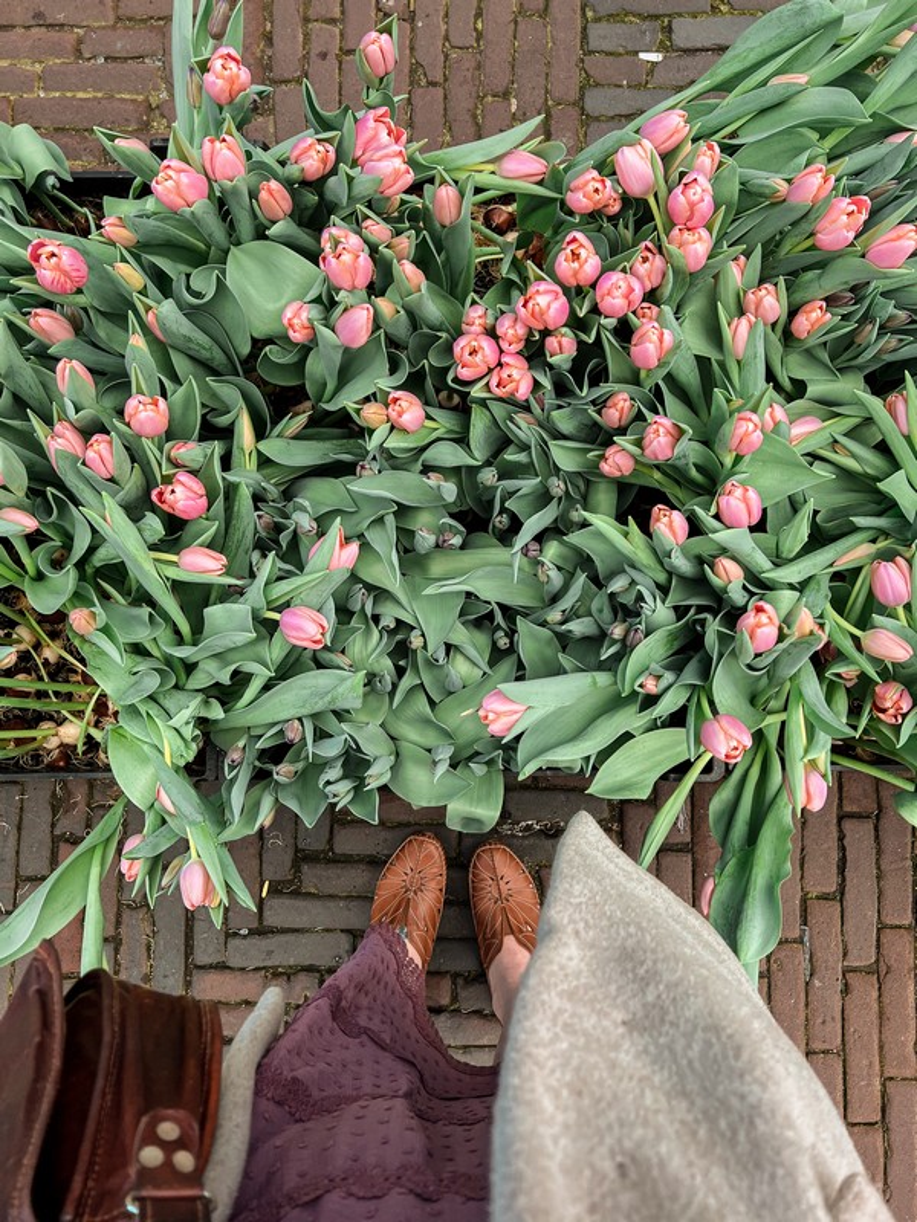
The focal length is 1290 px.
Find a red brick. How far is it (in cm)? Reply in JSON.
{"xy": [862, 1048], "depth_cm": 168.9}
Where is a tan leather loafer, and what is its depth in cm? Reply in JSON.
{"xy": [413, 892], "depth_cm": 161.2}
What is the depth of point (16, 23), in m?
1.745
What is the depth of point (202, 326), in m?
1.236
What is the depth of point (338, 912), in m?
1.684
